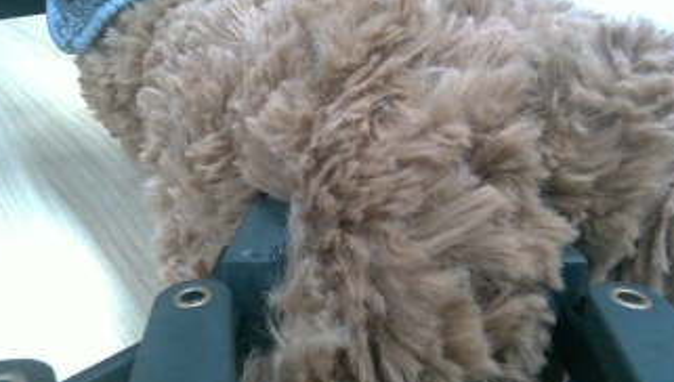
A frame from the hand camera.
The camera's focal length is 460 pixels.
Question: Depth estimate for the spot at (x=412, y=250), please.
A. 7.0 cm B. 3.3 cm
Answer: A.

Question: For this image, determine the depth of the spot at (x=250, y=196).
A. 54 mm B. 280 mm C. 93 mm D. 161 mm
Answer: C.

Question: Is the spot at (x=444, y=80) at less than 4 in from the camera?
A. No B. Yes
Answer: B.

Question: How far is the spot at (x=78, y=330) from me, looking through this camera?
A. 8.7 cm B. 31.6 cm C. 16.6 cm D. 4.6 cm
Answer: C.

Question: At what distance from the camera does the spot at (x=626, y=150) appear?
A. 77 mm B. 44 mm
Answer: A.

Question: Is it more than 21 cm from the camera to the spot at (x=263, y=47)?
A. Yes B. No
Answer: B.

